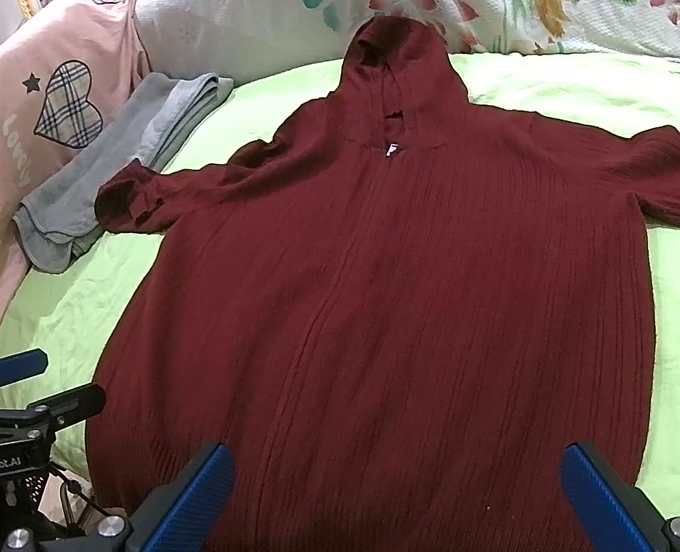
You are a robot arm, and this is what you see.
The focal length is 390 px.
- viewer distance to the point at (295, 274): 28.9 cm
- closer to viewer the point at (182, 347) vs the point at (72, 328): the point at (182, 347)
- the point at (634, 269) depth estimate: 18.5 cm
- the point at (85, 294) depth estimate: 43.7 cm
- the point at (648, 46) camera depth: 41.8 cm
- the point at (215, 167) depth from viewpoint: 48.9 cm
